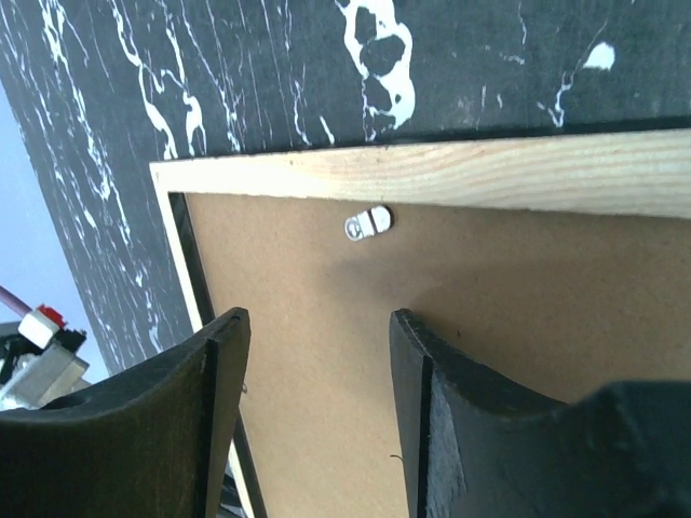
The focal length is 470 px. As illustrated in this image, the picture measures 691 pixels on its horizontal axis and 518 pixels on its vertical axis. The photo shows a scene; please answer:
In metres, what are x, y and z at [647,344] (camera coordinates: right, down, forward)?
(0.068, 0.019, 0.105)

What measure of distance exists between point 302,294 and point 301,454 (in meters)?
0.11

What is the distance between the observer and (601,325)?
111 millimetres

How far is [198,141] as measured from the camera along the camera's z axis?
0.24 m

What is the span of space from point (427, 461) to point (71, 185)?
0.47 meters

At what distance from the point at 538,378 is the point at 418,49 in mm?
97

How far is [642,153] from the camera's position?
0.08 metres

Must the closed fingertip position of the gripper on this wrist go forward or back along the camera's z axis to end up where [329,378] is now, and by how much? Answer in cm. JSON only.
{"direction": "forward", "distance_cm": 6.0}

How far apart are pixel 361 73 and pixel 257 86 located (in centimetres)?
5.8

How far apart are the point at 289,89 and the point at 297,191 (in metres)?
0.04

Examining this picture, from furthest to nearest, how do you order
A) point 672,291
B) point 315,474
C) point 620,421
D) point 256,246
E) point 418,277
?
point 315,474
point 256,246
point 418,277
point 672,291
point 620,421

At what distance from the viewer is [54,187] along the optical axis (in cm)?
50.2

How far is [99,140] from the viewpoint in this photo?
0.34 m

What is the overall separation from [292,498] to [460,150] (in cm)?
25.5

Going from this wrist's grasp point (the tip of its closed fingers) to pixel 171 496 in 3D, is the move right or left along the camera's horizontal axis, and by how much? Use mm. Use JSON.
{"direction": "left", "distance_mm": 19}

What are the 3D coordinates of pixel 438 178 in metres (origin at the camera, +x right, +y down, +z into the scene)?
(0.023, -0.020, 0.115)

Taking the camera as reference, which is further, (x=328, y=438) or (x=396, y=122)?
(x=328, y=438)

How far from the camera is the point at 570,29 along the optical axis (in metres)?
0.10

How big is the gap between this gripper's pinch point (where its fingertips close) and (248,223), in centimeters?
7.9

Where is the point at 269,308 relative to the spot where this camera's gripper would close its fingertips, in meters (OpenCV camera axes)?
(-0.027, 0.005, 0.077)

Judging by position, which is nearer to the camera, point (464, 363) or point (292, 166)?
point (464, 363)

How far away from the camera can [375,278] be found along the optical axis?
16.5 cm

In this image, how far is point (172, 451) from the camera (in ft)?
0.25

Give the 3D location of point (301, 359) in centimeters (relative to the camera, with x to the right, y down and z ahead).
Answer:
(-2.1, 4.8, 22.2)

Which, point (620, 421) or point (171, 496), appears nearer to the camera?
point (620, 421)

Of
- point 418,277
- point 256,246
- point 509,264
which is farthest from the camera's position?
point 256,246

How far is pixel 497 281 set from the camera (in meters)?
0.13
